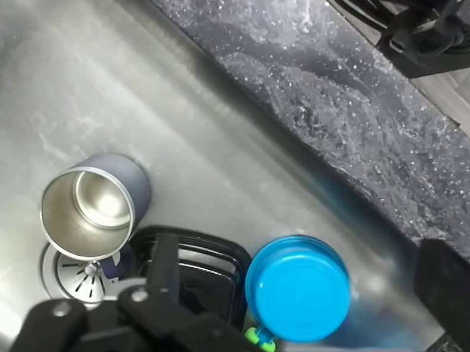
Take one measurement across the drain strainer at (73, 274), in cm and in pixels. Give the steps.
Actual size: about 8.9 cm
Opposite edges: (41, 271), (117, 280)
Apparent size = sqrt((117 - 41)^2 + (280 - 271)^2) = 77 px
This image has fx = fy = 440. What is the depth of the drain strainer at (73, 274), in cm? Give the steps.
Depth = focal length * actual size / apparent size = 440 * 8.9 / 77 = 50.9 cm
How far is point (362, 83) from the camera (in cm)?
32.3
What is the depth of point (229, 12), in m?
0.320
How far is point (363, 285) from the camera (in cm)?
49.4
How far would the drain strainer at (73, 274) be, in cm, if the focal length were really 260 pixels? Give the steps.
Depth = focal length * actual size / apparent size = 260 * 8.9 / 77 = 30.1 cm
